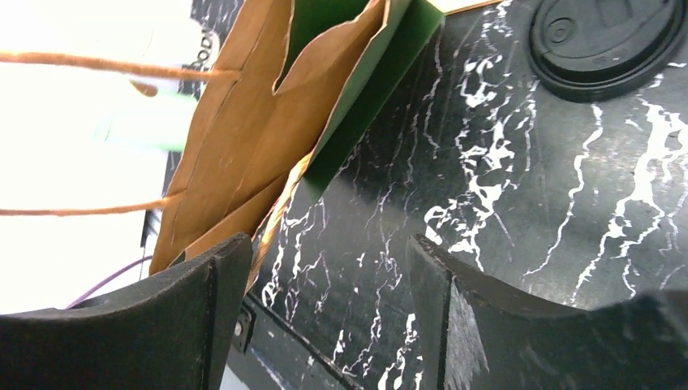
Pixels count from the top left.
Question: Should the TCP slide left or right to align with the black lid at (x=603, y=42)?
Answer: My answer: right.

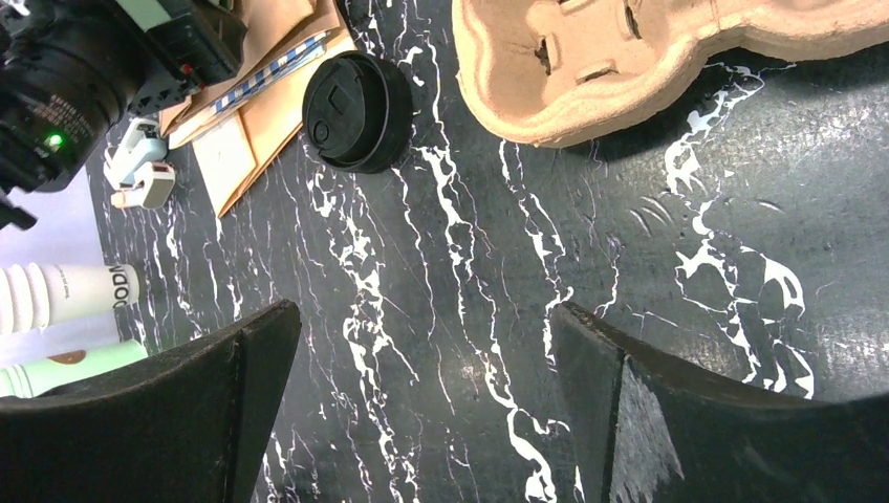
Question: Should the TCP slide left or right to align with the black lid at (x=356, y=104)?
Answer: My answer: left.

